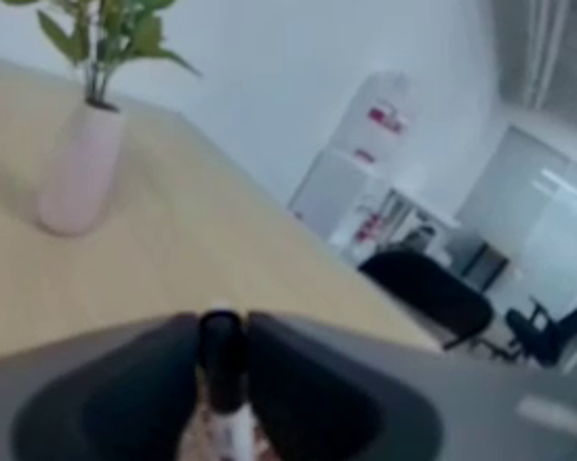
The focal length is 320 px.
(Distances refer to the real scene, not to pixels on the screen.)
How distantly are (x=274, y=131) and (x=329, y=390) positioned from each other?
1282 millimetres

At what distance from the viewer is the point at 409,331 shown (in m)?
0.501

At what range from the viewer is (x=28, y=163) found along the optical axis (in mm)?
277

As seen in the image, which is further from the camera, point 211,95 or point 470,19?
point 470,19

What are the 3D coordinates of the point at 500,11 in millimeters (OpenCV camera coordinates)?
(2193, -1957, 2449)

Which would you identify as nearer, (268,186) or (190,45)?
(190,45)

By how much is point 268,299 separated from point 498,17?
3.663 metres

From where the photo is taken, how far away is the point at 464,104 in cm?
305.5

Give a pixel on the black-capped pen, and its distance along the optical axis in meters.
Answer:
[226, 401], 0.122 meters

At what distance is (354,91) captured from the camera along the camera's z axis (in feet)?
4.925

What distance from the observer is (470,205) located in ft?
16.509

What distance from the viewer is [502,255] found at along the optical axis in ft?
14.558

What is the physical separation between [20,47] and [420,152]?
116.94 inches

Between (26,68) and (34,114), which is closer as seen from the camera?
(34,114)

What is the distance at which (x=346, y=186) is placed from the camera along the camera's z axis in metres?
1.568

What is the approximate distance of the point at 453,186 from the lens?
451.3cm

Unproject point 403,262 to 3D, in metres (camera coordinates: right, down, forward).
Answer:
(0.335, 0.098, 0.952)

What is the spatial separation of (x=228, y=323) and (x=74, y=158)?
0.629 ft
